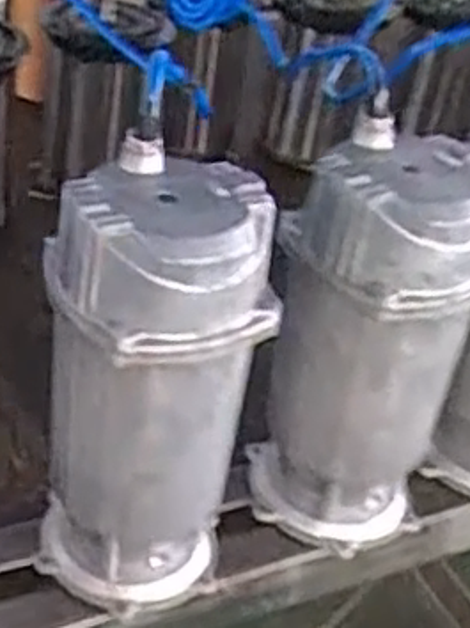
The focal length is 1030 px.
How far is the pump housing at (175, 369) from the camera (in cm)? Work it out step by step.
Endpoints: (153, 138), (147, 606)
Actual span ≈ 30.6 cm
Span in pixels = √((153 - 147)² + (606 - 138)²) = 468 px
Depth = focal length × actual span / span in pixels = 1030 × 30.6 / 468 = 67.3 cm
